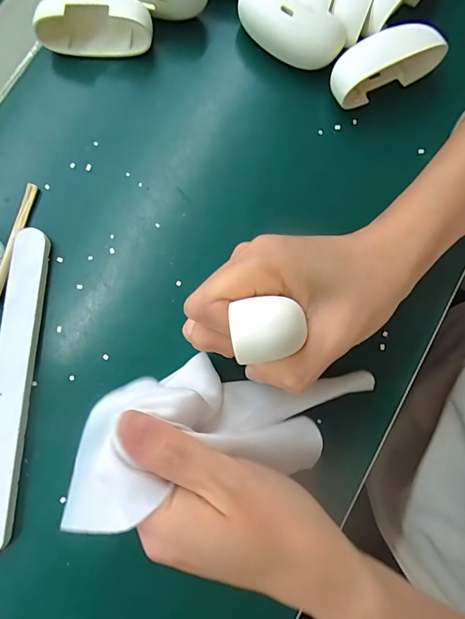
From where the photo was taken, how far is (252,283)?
153 mm

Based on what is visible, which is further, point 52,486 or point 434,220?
point 52,486

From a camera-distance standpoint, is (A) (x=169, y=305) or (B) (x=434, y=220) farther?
(A) (x=169, y=305)

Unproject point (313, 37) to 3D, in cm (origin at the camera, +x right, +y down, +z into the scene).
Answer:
(4.7, -16.2, 23.8)

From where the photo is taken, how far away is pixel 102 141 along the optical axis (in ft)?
0.792

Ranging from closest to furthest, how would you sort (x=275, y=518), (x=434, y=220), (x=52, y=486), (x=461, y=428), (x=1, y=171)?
1. (x=275, y=518)
2. (x=434, y=220)
3. (x=52, y=486)
4. (x=1, y=171)
5. (x=461, y=428)

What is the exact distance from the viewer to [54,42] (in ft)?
0.784

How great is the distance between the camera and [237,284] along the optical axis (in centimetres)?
15.0

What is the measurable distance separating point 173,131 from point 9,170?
0.335 ft

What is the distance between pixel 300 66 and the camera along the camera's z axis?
9.79 inches

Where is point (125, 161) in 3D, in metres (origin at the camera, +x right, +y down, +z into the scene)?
(-0.066, -0.091, 0.240)

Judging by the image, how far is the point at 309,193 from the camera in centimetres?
24.8

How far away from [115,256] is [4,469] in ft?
0.426

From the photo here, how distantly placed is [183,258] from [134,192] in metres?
0.051

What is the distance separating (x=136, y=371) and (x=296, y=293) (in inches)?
4.27

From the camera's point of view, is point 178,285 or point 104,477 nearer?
point 104,477

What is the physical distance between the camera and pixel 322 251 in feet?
0.552

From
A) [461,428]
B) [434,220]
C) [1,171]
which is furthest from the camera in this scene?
[461,428]

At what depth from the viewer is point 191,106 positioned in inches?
9.74

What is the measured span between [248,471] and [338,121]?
0.212 meters

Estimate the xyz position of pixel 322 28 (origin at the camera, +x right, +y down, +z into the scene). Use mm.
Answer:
(52, -165, 236)

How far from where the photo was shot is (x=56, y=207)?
0.767 ft

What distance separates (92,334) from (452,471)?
0.295m
